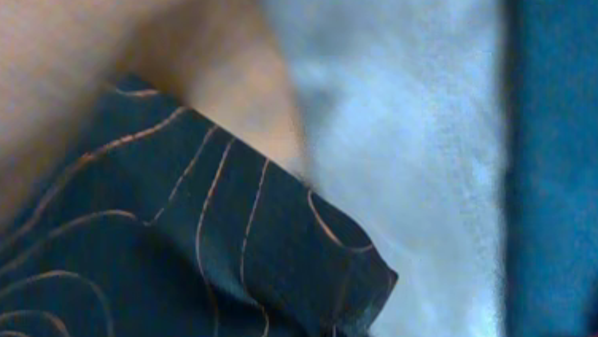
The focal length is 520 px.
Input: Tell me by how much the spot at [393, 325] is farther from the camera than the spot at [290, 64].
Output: 2.0 in
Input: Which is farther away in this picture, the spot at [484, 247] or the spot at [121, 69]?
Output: the spot at [484, 247]
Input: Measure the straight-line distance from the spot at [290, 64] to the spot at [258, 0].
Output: 1.1 in
